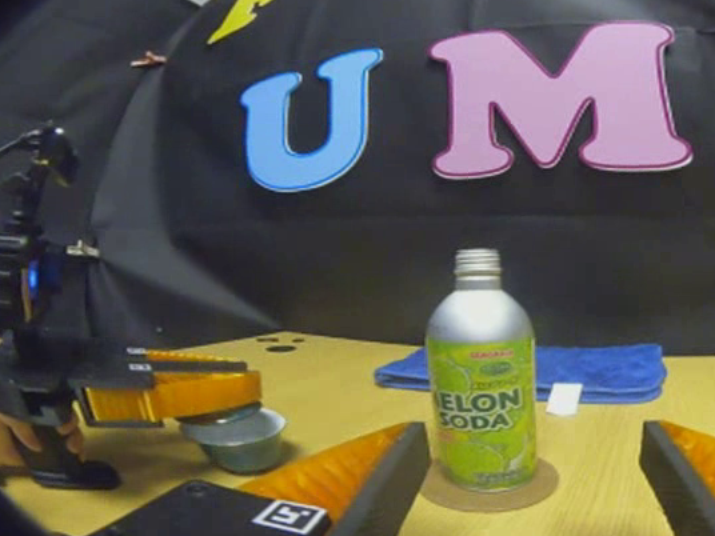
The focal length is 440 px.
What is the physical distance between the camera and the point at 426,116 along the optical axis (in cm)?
62.0

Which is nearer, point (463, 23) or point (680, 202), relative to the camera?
point (680, 202)

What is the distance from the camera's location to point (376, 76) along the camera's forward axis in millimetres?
657

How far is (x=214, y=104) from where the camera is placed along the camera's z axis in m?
0.814

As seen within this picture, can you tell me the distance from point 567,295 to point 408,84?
0.452 metres

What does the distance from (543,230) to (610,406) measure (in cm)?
29.9

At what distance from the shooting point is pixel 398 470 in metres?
0.124

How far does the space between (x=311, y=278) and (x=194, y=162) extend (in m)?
0.401

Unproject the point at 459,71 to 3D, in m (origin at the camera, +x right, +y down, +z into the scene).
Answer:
(0.129, -0.343, 0.580)

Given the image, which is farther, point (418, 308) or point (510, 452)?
point (418, 308)

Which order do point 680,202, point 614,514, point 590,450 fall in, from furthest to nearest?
point 680,202 → point 590,450 → point 614,514

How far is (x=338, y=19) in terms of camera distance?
0.660m

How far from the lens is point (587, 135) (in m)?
0.489

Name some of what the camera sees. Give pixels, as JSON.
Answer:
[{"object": "teacup", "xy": [242, 438]}]

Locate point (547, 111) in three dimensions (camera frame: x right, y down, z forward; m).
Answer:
(0.247, -0.255, 0.513)

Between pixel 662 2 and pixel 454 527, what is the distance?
75.2 cm

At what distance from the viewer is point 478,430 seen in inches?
8.95

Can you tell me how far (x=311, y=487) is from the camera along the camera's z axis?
0.111m
